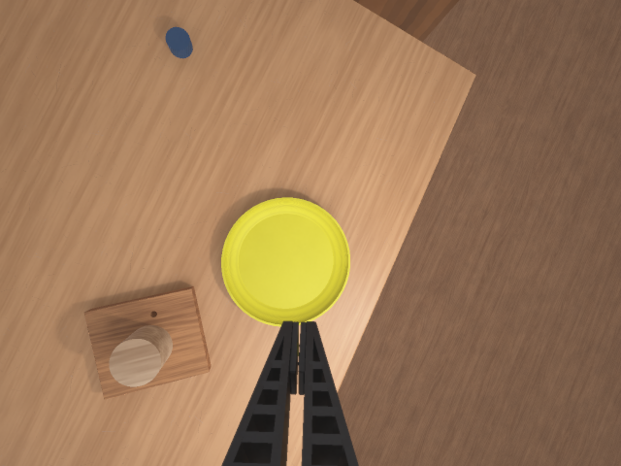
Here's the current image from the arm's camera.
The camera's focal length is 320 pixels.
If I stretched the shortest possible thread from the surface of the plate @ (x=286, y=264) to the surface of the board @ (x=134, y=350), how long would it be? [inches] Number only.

1.5

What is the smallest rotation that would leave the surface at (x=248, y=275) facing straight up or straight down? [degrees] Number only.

0

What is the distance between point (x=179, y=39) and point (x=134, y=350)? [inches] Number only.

13.6

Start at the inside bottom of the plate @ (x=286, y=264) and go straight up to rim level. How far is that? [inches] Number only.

0.5

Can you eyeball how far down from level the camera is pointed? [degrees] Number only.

80

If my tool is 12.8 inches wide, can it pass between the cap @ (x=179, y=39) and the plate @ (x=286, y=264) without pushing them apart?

nope

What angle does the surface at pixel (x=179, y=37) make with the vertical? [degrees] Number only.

90

